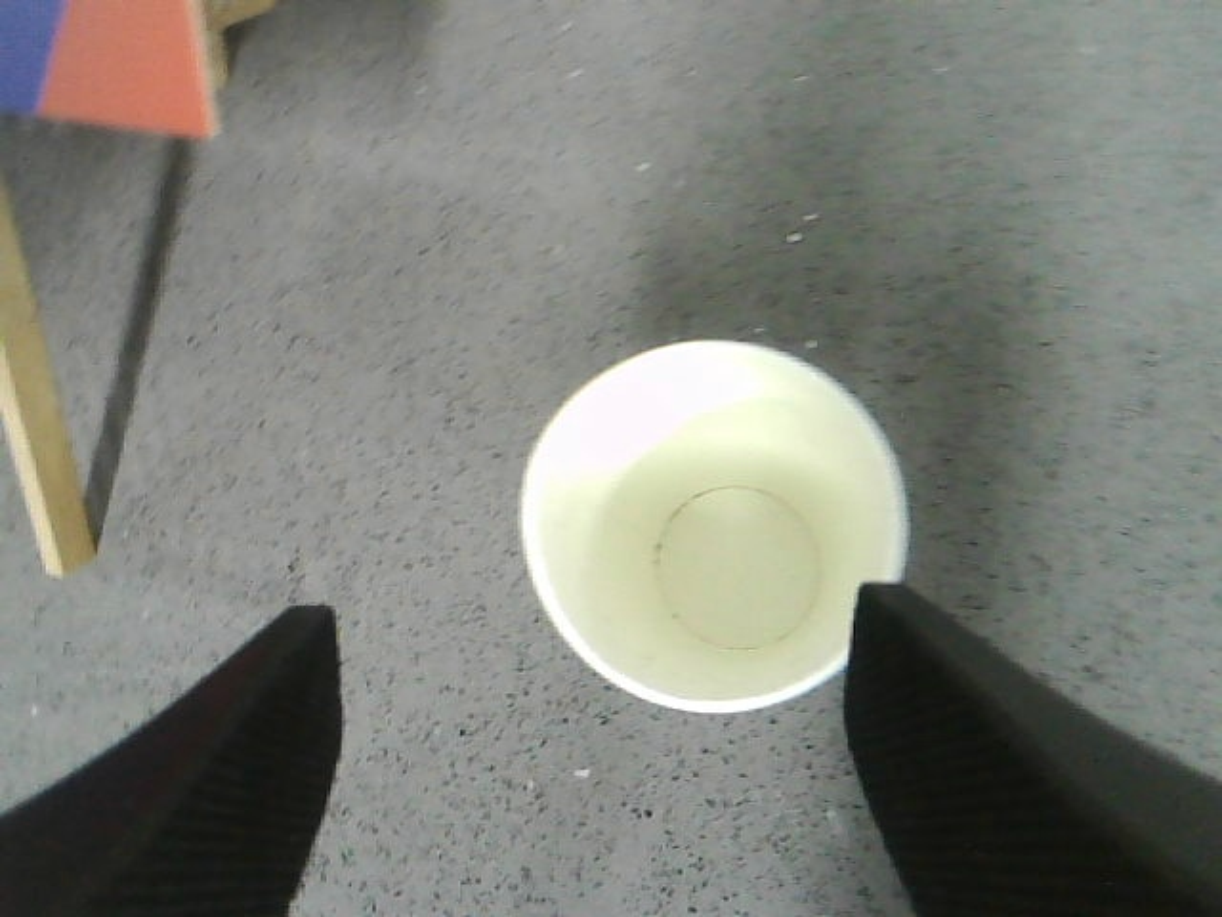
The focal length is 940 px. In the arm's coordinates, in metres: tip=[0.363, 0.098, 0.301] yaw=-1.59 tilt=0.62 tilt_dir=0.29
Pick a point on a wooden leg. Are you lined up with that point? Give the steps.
Wooden leg: at (42, 402)
Spot straight below the gripper: (709, 633)
Gap right in the image ≈ -0.238 m
Gap up in the image ≈ 0.082 m
Image right, in the arm's axes = (cos(yaw), sin(yaw)) = (cos(-1.59), sin(-1.59)) = (-0.019, -1.000)
Image up, in the arm's axes = (-sin(yaw), cos(yaw)) = (1.000, -0.019)
Move = gap right × image right + gap up × image up = -0.238 × (-0.019, -1.000) + 0.082 × (1.000, -0.019) = (0.087, 0.236) m
Goal = tip + move = (0.363, 0.098) + (0.087, 0.236) = (0.450, 0.334) m
Distance to move = √(0.087² + 0.236²) = 0.252 m
Lined up (within 0.02 m)? 0.252 ≥ 0.02, so no
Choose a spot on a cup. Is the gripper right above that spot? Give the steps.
Cup: at (716, 526)
Spot straight below the gripper: (709, 633)
Gap right in the image ≈ 0.003 m
Gap up in the image ≈ 0.037 m
Image right, in the arm's axes = (cos(yaw), sin(yaw)) = (cos(-1.59), sin(-1.59)) = (-0.019, -1.000)
Image up, in the arm's axes = (-sin(yaw), cos(yaw)) = (1.000, -0.019)
Move = gap right × image right + gap up × image up = 0.003 × (-0.019, -1.000) + 0.037 × (1.000, -0.019) = (0.037, -0.004) m
Goal = tip + move = (0.363, 0.098) + (0.037, -0.004) = (0.400, 0.094) m
Distance to move = √(0.037² + (-0.004)²) = 0.037 m
Lined up (within 0.02 m)? 0.037 ≥ 0.02, so no
